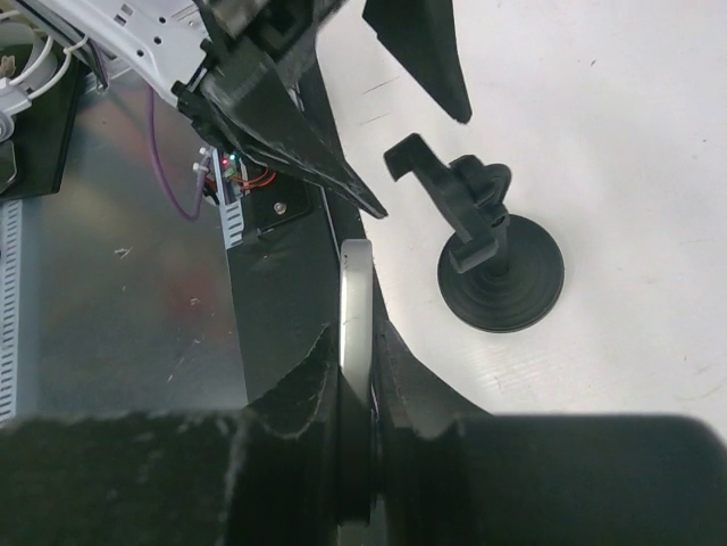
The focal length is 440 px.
At what distance from the camera does the spot at pixel (631, 271) appear? No need to be exact.
=> Maybe 378 mm.
Depth check: which is nearer the camera, the spot at pixel (63, 279) or the spot at pixel (189, 81)?
=> I'd say the spot at pixel (189, 81).
I want the one farther from the camera, the spot at pixel (48, 249) or the spot at pixel (653, 348).
=> The spot at pixel (48, 249) is farther.
Along the viewing direction, how far away is the spot at pixel (690, 100)? No need to be exact.
=> 400 mm, roughly.
From this vantage point, how far off is the spot at pixel (382, 243)? No need to be exact.
=> Looks like 460 mm.
